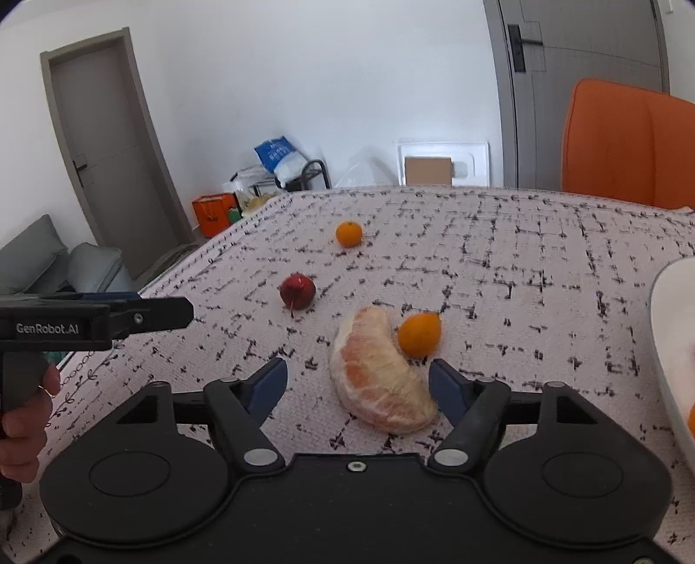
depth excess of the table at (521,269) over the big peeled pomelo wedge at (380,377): 6.6 cm
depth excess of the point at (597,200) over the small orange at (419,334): 12.0 cm
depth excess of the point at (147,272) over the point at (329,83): 73.0 cm
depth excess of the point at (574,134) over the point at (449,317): 21.8 cm
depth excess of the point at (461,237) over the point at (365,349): 10.2 cm
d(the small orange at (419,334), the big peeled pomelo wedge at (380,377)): 3.5 cm
